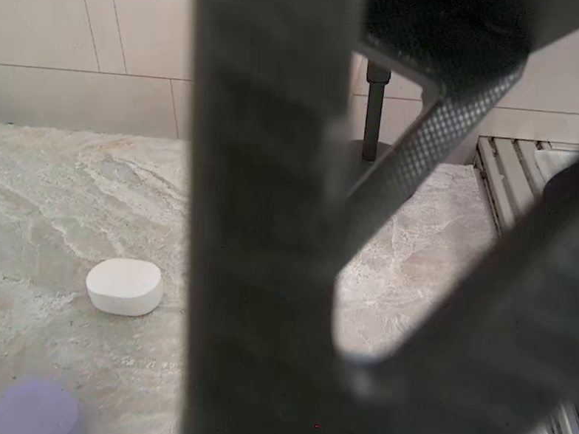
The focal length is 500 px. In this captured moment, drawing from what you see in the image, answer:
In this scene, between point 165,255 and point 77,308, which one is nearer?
point 77,308

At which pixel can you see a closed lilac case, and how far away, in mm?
(37,424), 322 mm

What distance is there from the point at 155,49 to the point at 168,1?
6.3 centimetres

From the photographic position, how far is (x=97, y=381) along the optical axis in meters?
0.373

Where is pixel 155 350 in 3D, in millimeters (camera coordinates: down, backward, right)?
(94, -393, -101)

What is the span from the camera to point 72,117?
28.60 inches

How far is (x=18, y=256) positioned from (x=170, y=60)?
11.84 inches

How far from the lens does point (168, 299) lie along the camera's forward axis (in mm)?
432

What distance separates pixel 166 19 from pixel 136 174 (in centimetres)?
19.3

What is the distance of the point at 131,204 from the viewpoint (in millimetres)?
532

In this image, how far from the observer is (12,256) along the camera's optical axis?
474 millimetres

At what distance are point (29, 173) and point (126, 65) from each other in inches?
7.24

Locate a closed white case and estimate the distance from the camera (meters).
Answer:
(125, 286), 0.409 meters

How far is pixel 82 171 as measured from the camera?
57.6cm

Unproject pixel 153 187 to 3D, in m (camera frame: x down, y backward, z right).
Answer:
(-0.031, -0.553, -0.148)

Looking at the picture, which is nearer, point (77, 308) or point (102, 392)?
point (102, 392)

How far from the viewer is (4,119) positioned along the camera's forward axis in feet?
2.440

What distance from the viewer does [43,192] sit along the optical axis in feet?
1.795

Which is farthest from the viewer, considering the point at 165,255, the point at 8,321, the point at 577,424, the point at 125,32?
the point at 125,32
